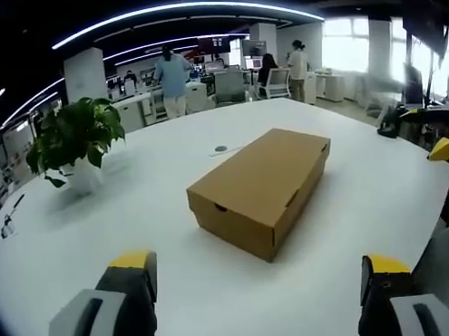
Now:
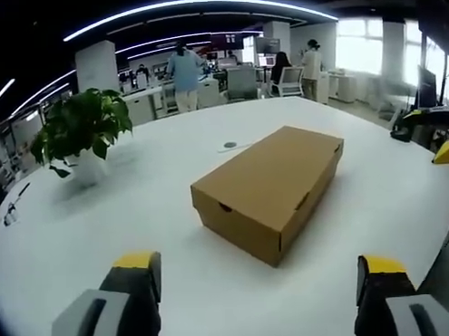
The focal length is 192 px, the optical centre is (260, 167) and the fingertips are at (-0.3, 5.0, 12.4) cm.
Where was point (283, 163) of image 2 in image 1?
[272, 164]
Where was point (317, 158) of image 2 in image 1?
[305, 158]
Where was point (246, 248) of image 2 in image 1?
[240, 245]
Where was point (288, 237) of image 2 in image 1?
[281, 233]
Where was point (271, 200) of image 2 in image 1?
[263, 199]
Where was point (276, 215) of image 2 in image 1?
[268, 212]
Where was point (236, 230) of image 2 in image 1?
[230, 229]
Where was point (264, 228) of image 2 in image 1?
[258, 225]
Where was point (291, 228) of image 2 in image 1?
[283, 225]
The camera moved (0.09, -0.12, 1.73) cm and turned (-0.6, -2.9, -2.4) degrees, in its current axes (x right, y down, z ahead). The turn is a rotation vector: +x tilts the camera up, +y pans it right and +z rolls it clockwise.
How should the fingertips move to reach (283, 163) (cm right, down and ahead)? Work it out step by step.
Match in image 1: (272, 164)
Lens distortion: small
Without the rotation = (272, 164) rotated by (0.6, 2.9, 2.4) degrees = (282, 163)
Shift in x = 282 - 283 = -1 px, too small to triangulate
Depth by eye ~ 31.9 cm
Right of the camera = (x - centre x) * depth / focal length = (283 - 260) * 31.9 / 192 = 3.8 cm
Down from the camera = (y - centre y) * depth / focal length = (163 - 167) * 31.9 / 192 = -0.7 cm
From the fingertips = (right, down, depth) - fingertips = (3.8, -0.7, 31.9) - (-0.3, 5.0, 12.4) = (4.1, -5.7, 19.5) cm
Between the fingers? no
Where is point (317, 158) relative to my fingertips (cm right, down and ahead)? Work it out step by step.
Match in image 1: (305, 158)
Lens distortion: small
Without the rotation = (305, 158) rotated by (0.6, 2.9, 2.4) degrees = (316, 158)
Shift in x = 316 - 317 = -1 px, too small to triangulate
Depth by eye ~ 32.9 cm
Right of the camera ~ 10.1 cm
Down from the camera ~ -1.6 cm
From the fingertips = (right, down, depth) - fingertips = (10.1, -1.6, 32.9) - (-0.3, 5.0, 12.4) = (10.4, -6.6, 20.5) cm
Between the fingers? no
